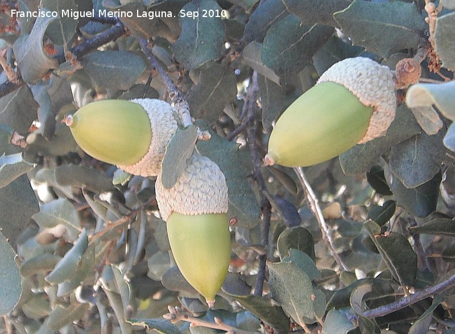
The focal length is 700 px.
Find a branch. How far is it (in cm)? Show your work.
Pixel: (258, 178)
Endpoints: (253, 72), (261, 294)
Span in the image = sqrt((261 - 253)**2 + (294 - 72)**2) = 222 px
Physical span ~ 6.0 cm
Depth = focal length * physical span / span in the image = 700 * 6.0 / 222 = 18.9 cm
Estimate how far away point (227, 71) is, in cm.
18.7
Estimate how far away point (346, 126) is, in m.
0.131
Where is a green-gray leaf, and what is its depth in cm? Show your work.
Pixel: (232, 176)
Endpoints: (201, 122), (254, 225)
Span in the image = sqrt((254 - 201)**2 + (225 - 122)**2) = 116 px
Physical span ~ 2.7 cm
Depth = focal length * physical span / span in the image = 700 * 2.7 / 116 = 16.3 cm
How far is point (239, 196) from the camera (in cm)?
16.1
